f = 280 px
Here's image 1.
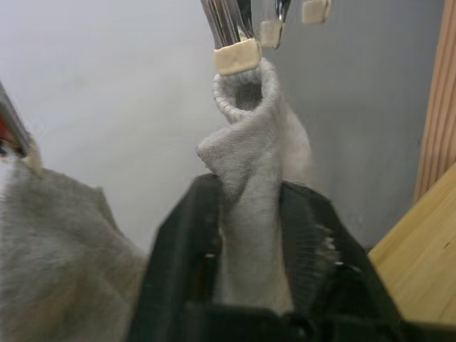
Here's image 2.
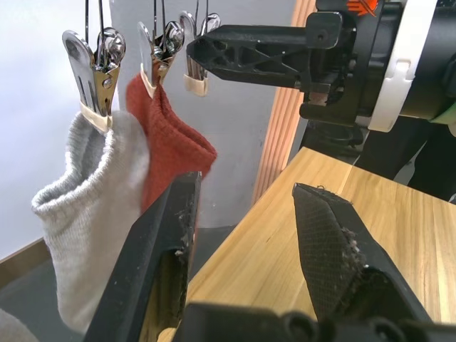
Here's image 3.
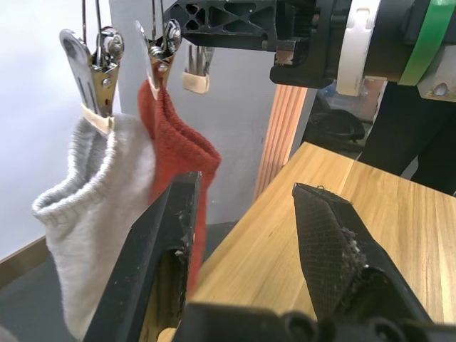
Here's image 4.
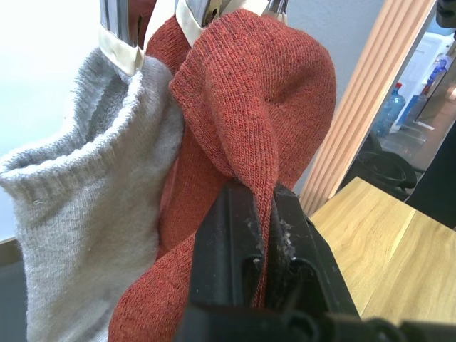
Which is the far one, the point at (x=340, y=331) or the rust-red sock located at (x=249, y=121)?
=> The rust-red sock located at (x=249, y=121).
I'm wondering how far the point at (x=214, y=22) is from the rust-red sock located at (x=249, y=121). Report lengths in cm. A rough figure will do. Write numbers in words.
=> Three centimetres.
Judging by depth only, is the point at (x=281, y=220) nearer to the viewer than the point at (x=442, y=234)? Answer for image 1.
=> Yes.
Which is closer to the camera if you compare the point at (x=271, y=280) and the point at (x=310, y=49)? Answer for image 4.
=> The point at (x=271, y=280).
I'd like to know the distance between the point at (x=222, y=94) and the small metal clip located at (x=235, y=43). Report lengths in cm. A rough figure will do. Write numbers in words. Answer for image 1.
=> Two centimetres.
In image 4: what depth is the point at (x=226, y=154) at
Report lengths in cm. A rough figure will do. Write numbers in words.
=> Eight centimetres.
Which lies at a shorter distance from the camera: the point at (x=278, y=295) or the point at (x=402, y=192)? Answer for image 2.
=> The point at (x=278, y=295).
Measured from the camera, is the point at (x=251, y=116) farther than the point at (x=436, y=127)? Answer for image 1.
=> No.
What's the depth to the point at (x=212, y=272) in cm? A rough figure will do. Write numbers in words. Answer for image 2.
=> Thirty centimetres.
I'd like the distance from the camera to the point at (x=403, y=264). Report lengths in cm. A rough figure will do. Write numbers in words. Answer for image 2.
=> Thirty-one centimetres.
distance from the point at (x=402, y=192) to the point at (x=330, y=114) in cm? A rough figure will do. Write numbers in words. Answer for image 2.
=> Thirty-six centimetres.
